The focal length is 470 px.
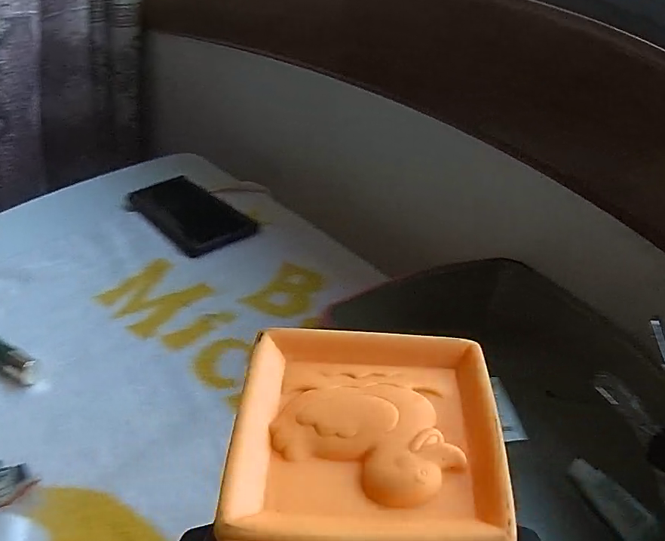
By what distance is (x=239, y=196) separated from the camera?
0.50m

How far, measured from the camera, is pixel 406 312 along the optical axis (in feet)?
0.99

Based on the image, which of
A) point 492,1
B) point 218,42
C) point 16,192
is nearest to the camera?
point 492,1

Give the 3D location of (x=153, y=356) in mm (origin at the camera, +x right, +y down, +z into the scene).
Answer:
(-122, 54, 294)

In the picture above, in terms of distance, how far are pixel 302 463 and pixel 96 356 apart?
0.860 ft

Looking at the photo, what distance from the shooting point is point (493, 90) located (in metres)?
0.30

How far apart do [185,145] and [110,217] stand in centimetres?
35.5

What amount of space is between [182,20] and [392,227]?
0.53 meters

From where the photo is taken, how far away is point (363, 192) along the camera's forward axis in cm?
44.9

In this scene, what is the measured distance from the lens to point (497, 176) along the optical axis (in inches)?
12.82

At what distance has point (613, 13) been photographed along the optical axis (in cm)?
21.3

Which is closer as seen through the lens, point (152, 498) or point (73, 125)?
point (152, 498)

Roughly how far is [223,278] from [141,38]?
68.5cm

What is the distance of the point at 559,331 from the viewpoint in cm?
31.0

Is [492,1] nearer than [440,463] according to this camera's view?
No

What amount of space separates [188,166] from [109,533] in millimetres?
485

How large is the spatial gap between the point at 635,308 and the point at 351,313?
0.19 m

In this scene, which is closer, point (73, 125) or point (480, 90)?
point (480, 90)

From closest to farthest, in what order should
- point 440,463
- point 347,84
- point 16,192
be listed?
1. point 440,463
2. point 347,84
3. point 16,192

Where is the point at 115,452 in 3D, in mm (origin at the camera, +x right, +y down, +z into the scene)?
(-125, 97, 228)

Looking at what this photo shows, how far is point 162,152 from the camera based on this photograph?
87.0 centimetres

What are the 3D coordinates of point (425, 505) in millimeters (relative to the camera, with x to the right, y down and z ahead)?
(17, 42, 74)

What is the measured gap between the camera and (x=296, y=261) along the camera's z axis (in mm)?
401
